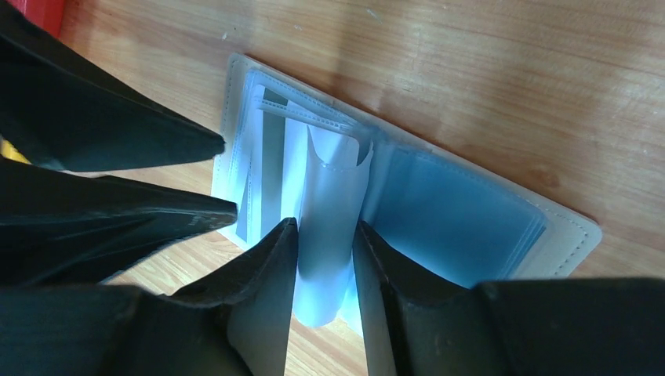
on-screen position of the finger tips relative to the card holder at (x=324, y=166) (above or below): Below.
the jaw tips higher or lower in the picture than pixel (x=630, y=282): Higher.
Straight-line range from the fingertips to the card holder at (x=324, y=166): 33 mm.
